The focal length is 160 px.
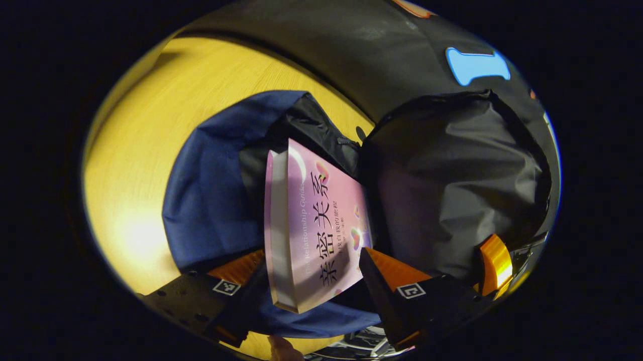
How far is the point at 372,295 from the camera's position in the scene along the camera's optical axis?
85 millimetres

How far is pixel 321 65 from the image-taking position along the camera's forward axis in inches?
10.97

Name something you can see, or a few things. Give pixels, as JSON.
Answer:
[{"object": "pink book", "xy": [314, 228]}, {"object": "blue schoolbag", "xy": [211, 196]}, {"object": "yellow bench", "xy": [145, 150]}]

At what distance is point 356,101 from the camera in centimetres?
41.7

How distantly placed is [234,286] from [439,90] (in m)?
0.559

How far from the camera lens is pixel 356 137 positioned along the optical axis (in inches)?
14.90

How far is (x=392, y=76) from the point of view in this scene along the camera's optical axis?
28.0 centimetres

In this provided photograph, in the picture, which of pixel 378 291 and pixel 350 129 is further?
pixel 350 129

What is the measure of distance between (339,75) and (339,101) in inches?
3.22

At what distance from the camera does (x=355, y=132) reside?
38.2 cm

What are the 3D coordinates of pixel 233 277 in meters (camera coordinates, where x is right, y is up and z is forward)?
(-0.056, -0.067, 0.074)

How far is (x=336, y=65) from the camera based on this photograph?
27.6 centimetres

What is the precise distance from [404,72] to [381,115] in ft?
0.704

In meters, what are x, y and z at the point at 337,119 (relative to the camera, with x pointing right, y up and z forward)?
(0.035, 0.164, 0.330)

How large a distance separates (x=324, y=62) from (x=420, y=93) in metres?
0.271

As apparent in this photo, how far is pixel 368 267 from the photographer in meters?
0.112
